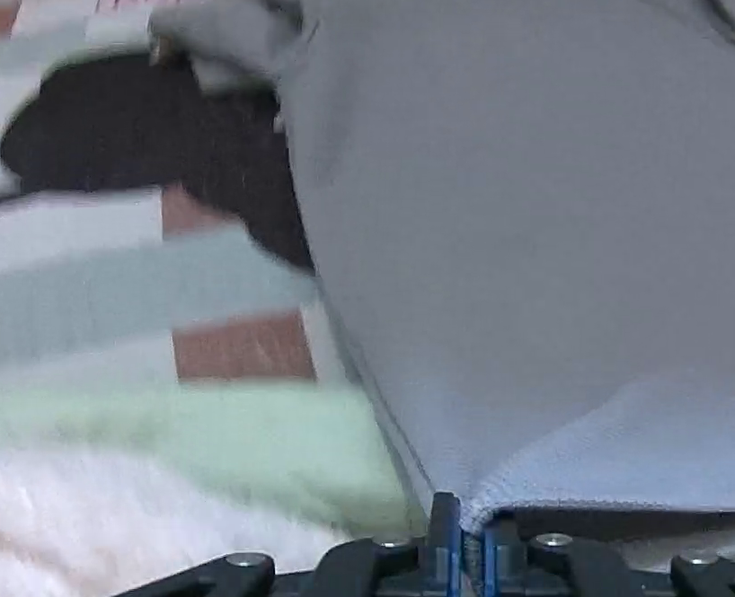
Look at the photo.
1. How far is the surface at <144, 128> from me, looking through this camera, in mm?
427 millimetres
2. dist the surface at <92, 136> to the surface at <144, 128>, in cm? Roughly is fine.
4 centimetres
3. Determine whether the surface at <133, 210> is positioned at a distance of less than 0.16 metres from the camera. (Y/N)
N
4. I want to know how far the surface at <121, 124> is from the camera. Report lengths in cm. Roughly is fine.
43 centimetres
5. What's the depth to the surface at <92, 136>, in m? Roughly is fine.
0.42 metres
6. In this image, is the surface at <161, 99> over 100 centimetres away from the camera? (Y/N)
N
